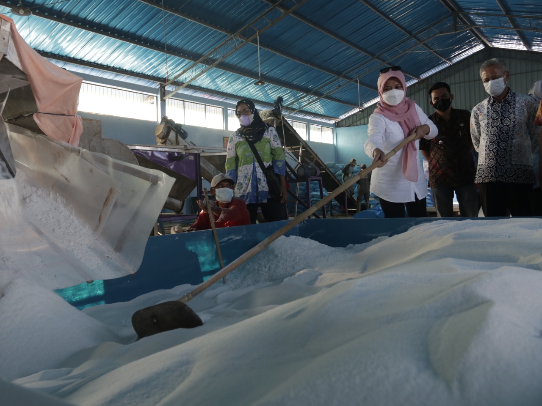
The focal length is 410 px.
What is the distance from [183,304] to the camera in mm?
1252

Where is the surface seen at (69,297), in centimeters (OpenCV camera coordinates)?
(-80, 38, 165)

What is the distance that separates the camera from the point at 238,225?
8.29 ft

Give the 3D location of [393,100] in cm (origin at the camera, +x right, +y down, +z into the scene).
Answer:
(64, -54, 218)

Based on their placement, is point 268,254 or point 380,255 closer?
point 380,255

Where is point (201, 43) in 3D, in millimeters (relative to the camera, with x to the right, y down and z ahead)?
(-1458, -3347, 8688)

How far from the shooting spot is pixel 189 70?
9578 mm

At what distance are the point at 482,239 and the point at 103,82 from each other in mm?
8683

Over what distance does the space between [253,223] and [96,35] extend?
623 centimetres

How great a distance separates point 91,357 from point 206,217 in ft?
5.78

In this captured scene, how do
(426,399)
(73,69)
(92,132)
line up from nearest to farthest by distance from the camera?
1. (426,399)
2. (92,132)
3. (73,69)

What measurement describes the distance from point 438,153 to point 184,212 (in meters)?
7.37

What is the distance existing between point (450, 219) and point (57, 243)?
5.84 ft

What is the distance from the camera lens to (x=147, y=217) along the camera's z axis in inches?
67.6

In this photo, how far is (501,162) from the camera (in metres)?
2.12

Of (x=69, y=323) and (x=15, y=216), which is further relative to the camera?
(x=15, y=216)

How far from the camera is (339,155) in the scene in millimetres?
15539

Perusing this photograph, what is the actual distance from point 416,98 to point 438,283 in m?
15.2

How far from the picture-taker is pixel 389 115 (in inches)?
85.6

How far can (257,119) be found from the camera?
2.72m

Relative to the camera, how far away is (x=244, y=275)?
2104 mm

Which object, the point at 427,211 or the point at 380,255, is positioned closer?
the point at 380,255

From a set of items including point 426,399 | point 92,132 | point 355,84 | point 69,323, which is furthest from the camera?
point 355,84
